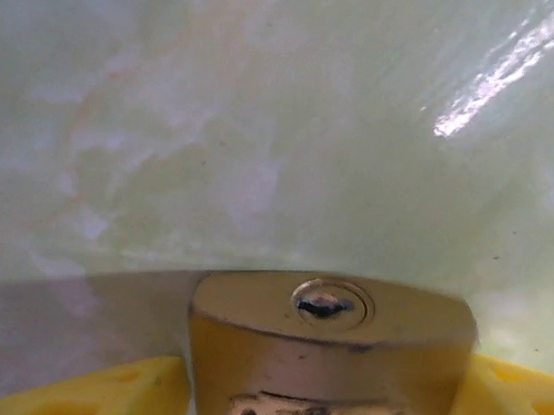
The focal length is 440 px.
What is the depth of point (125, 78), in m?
0.063
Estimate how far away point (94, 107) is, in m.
0.065
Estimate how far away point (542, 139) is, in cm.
7.2
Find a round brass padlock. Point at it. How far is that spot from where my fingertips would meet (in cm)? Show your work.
Where the fingertips would meet: at (316, 347), depth ≈ 9.5 cm
Round brass padlock: at (331, 378), depth ≈ 7.2 cm
Ahead = object depth - fingertip depth = 7.2 - 9.5 = -2.3 cm
Right of the fingertips ≈ 0.2 cm
Down from the fingertips ≈ -0.2 cm
Distance = sqrt(ahead^2 + right^2 + down^2) = sqrt((-2.3)^2 + 0.2^2 + (-0.2)^2) = 2.3 cm
